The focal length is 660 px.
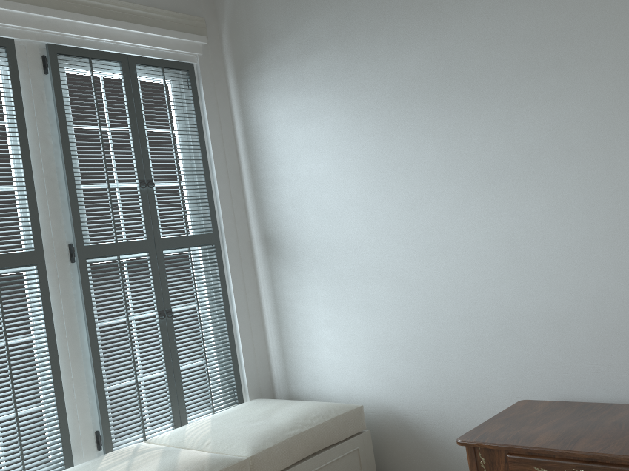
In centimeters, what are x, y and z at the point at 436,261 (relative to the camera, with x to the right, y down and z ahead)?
(56, 12, 302)

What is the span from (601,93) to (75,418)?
2597 mm

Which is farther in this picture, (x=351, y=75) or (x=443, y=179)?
(x=351, y=75)

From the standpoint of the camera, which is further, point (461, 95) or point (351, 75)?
point (351, 75)

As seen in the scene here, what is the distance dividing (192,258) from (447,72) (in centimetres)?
160

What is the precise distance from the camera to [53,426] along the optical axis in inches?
115

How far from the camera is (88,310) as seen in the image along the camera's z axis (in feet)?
9.87

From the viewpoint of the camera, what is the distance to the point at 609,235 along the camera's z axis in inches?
99.3

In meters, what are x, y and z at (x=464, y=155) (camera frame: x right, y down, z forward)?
(0.65, -0.35, 2.89)

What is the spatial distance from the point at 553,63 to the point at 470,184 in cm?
59

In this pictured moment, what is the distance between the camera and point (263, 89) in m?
3.67

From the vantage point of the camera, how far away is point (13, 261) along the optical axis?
2.78 metres

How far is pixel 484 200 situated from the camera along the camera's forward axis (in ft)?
9.33

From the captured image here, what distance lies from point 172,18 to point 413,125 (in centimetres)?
154

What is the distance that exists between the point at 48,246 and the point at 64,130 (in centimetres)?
55

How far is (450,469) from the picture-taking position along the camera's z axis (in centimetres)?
306

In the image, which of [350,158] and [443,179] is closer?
[443,179]

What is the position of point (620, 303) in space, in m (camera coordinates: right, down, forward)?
(1.15, 0.26, 2.51)

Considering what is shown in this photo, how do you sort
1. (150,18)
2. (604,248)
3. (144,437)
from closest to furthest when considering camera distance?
(604,248)
(144,437)
(150,18)

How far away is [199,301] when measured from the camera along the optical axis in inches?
138

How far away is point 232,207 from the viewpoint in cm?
378

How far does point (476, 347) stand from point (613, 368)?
0.57 meters

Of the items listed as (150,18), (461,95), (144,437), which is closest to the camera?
(461,95)
